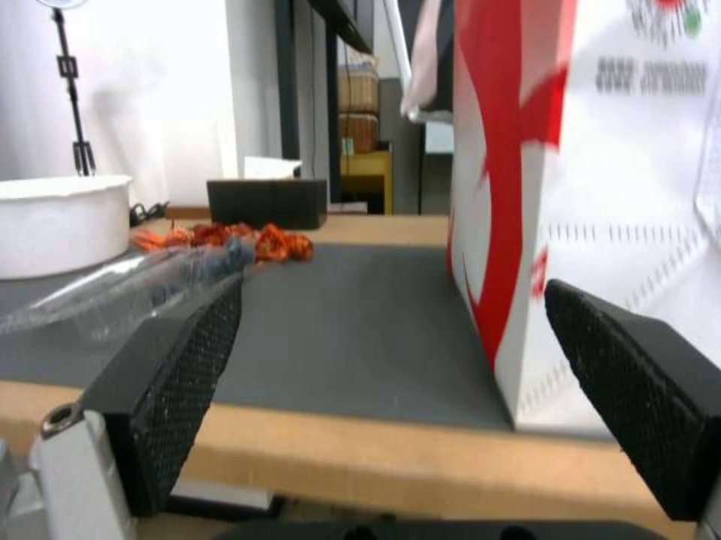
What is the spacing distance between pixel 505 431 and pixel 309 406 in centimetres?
13.2

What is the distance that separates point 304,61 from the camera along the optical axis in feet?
3.465

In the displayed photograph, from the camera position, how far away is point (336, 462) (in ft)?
0.713

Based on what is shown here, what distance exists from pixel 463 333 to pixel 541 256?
0.155 meters

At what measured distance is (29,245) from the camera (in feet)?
1.605

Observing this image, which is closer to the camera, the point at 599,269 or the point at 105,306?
the point at 599,269

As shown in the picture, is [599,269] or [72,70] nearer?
[599,269]

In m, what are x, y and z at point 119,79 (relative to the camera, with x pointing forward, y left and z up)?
(0.913, 0.608, 0.364)

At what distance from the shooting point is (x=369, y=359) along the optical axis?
31.2 centimetres

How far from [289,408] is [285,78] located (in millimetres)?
854

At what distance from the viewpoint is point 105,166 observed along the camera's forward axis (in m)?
0.971

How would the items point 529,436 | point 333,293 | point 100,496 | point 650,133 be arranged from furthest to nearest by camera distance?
point 333,293
point 529,436
point 650,133
point 100,496

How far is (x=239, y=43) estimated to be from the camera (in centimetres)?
89.4

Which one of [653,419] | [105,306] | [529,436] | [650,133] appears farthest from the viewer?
[105,306]

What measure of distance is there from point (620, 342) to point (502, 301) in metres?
0.161

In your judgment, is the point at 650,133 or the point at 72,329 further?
the point at 72,329

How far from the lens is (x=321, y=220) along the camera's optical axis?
78.8cm

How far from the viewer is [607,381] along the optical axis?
0.093 meters

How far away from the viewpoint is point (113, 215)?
0.562m

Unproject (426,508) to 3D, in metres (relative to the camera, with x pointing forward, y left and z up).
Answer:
(0.211, -0.037, -0.103)

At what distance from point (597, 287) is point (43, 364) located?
16.95 inches

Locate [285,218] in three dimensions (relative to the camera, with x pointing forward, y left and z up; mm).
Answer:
(745, 157, 81)

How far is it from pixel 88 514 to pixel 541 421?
0.764ft
